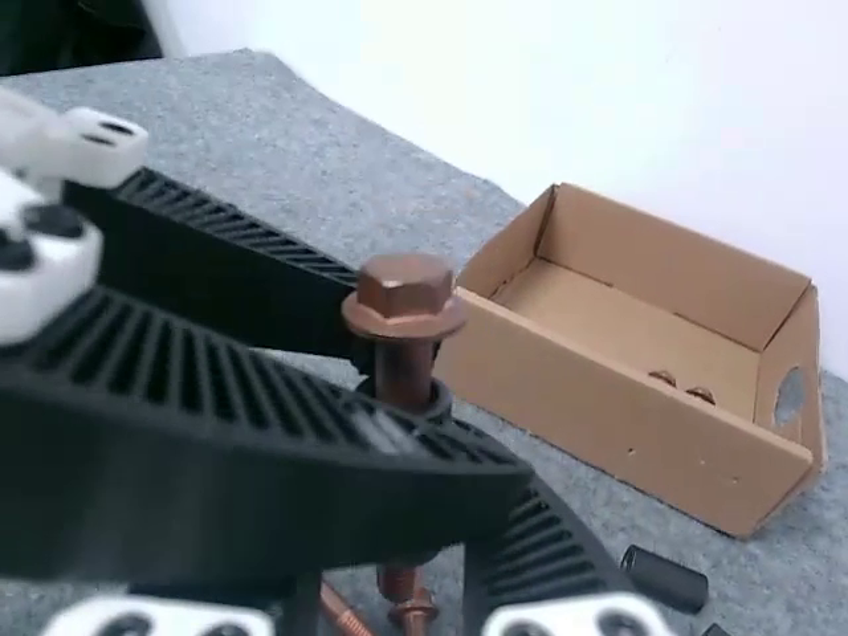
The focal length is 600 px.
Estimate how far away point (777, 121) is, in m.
0.411
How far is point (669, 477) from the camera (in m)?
0.306
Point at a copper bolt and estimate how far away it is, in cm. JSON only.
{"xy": [339, 612], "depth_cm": 23.4}
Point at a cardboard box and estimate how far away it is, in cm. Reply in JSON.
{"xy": [592, 294], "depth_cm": 45.8}
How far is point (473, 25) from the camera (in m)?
0.526
